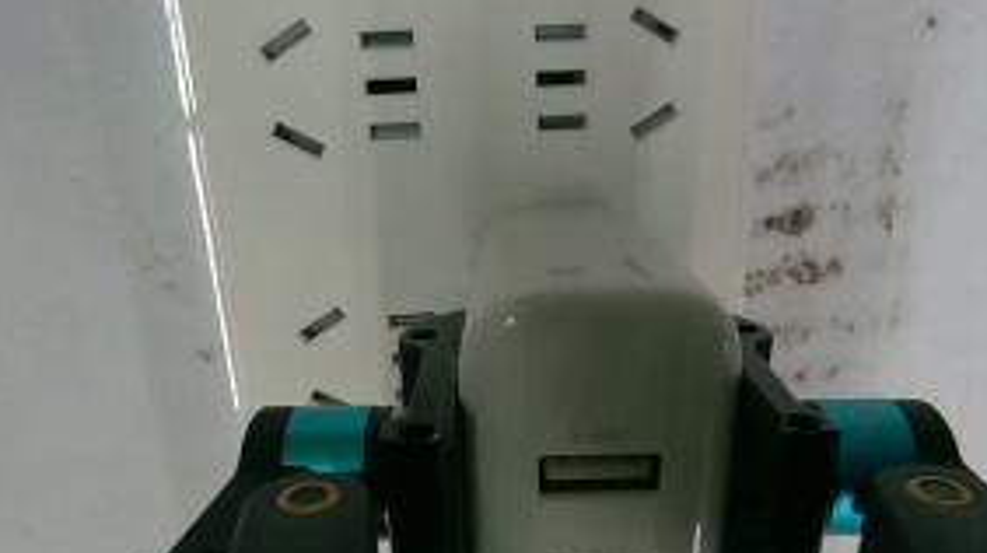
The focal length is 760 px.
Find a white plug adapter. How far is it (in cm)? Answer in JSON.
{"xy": [600, 369], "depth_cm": 8.5}
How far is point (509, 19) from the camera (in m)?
0.110
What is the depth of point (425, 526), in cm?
8.3
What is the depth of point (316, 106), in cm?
11.1
